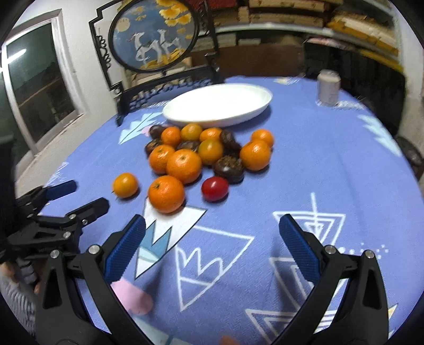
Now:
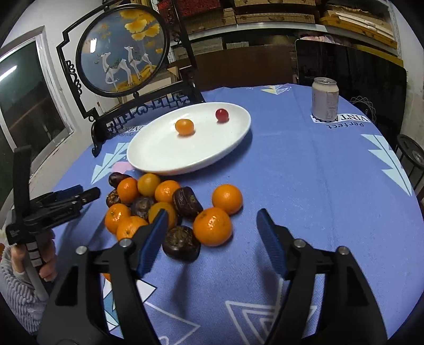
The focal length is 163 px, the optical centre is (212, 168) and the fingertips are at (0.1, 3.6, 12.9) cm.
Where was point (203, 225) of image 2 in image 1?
[249, 150]
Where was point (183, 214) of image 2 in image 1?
[230, 147]
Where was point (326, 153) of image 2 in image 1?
[329, 124]
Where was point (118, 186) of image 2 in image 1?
[162, 133]
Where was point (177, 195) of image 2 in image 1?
[225, 133]
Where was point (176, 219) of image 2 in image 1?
[222, 153]
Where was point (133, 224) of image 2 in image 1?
[186, 152]
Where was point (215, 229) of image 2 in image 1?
[258, 154]
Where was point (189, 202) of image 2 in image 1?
[234, 138]
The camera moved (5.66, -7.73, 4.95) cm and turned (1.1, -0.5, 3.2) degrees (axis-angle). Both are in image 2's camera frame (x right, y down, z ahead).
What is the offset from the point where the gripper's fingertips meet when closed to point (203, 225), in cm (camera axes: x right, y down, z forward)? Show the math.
In image 1: (249, 150)
Lens distortion: small
Without the rotation = (249, 150) rotated by (-1.1, 0.5, -3.2) degrees = (249, 151)
Parallax in y = 151 - 225 = -74 px
Pixels from centre = 151 - 168 = -17 px
Depth = (focal length * move down - pixels from centre * move ahead) / parallax = (163 * (-7.73) - (-17) * 4.95) / (-74) = (-1259.99 - (-84.15)) / (-74) = -1175.84 / (-74) = 15.9 cm
Right of the camera: about -0.9 cm
Down from the camera: about 5.8 cm
From the fingertips = (right, down, depth) - fingertips = (-0.9, 5.8, 15.9) - (0.1, 3.6, 12.9) = (-1.0, 2.2, 3.0) cm
Between the fingers? no
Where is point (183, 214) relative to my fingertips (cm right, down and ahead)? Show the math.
In image 1: (230, 147)
Lens distortion: small
Without the rotation = (230, 147) rotated by (-1.1, 0.5, -3.2) degrees = (230, 149)
Parallax in y = 149 - 214 = -65 px
Pixels from centre = 149 - 168 = -19 px
Depth = (focal length * move down - pixels from centre * move ahead) / parallax = (163 * (-7.73) - (-19) * 4.95) / (-65) = (-1259.99 - (-94.05)) / (-65) = -1165.94 / (-65) = 17.9 cm
Right of the camera: about -3.3 cm
Down from the camera: about 5.3 cm
From the fingertips = (right, down, depth) - fingertips = (-3.3, 5.3, 17.9) - (0.1, 3.6, 12.9) = (-3.4, 1.7, 5.0) cm
Between the fingers? no
